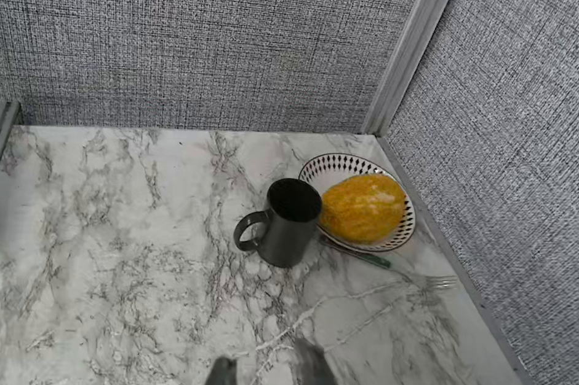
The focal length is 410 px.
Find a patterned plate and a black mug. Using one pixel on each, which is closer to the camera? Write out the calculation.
Patterned plate: at (328, 167), depth ≈ 76.9 cm
Black mug: at (274, 247), depth ≈ 58.7 cm
Depths: 58.7 < 76.9
Closer to the camera: black mug
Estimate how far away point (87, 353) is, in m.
0.469
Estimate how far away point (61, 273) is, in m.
0.531
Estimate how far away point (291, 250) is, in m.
0.587
